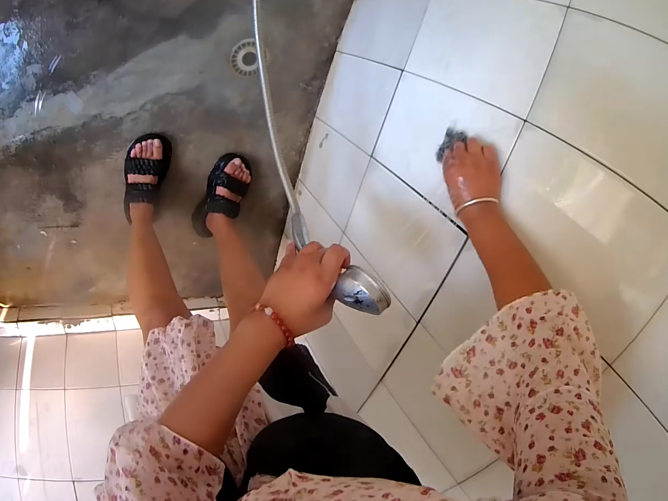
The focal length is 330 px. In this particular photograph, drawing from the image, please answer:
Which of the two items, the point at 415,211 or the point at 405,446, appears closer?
the point at 415,211

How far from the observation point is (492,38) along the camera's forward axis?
1.346 feet

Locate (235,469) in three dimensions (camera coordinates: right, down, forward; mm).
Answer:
(-132, 282, 350)

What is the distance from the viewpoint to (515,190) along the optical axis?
40.8 centimetres

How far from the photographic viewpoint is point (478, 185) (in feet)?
1.384

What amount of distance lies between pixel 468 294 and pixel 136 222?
0.714m

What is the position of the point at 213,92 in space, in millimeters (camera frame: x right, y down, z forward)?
(-321, -408, 759)

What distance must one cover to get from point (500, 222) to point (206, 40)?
76.9cm

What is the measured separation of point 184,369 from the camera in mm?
415

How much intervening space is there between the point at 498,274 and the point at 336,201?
516 mm

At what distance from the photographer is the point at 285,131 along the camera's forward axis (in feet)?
3.082

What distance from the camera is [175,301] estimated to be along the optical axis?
1.989ft

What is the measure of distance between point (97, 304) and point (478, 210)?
3.798 feet

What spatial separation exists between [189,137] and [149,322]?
51.1 centimetres

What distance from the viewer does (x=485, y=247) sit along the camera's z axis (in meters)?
0.397

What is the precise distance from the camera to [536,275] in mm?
350

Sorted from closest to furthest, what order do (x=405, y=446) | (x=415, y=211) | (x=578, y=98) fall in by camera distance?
(x=578, y=98)
(x=415, y=211)
(x=405, y=446)

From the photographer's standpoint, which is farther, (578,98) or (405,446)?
(405,446)

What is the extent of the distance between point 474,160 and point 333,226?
47.5cm

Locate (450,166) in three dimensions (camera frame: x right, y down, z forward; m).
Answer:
(0.164, -0.119, 0.440)

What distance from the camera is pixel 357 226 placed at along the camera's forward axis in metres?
0.755

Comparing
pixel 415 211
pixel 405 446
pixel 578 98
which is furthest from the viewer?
pixel 405 446
